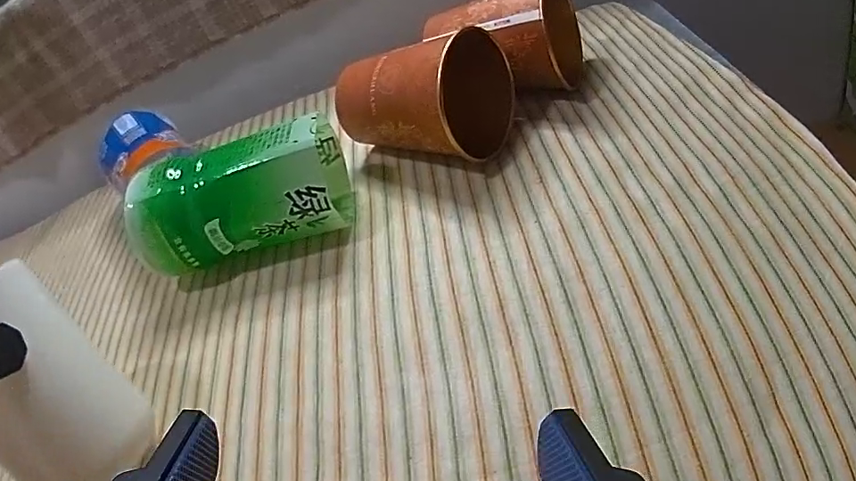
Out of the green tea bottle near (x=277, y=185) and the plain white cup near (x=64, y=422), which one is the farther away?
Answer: The green tea bottle
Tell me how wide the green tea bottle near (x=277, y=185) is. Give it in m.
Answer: 0.057 meters
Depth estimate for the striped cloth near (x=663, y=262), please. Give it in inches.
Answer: 8.2 inches
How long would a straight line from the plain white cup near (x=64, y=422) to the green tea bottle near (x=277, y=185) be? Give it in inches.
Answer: 5.8 inches
